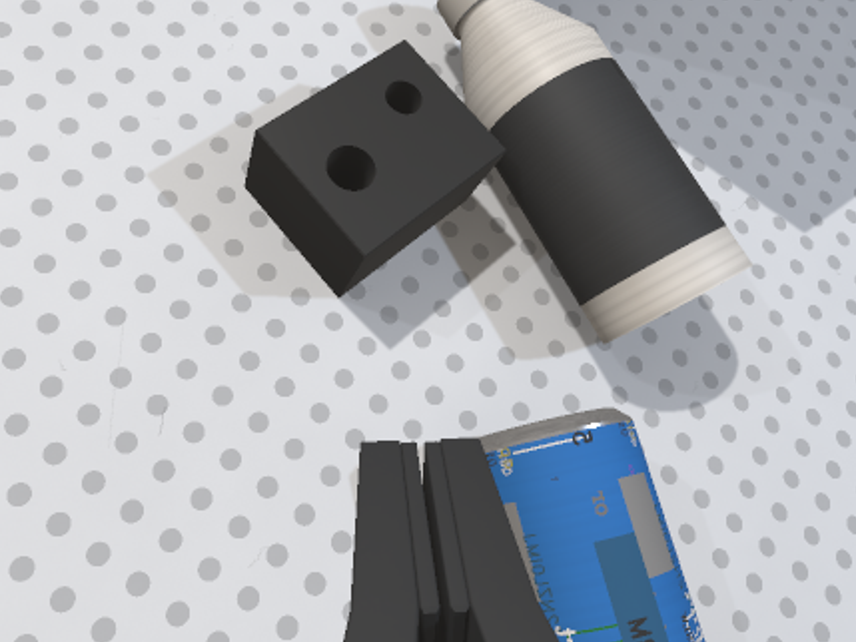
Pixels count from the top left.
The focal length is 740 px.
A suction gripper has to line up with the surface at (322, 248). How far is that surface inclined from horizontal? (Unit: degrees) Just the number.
90
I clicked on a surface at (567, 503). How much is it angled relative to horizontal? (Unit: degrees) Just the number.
25
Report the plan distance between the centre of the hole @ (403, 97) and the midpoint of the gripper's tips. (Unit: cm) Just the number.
13
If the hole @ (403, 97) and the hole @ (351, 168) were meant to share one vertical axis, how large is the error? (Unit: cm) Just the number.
3
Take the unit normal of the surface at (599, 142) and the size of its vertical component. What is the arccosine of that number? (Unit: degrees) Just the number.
25
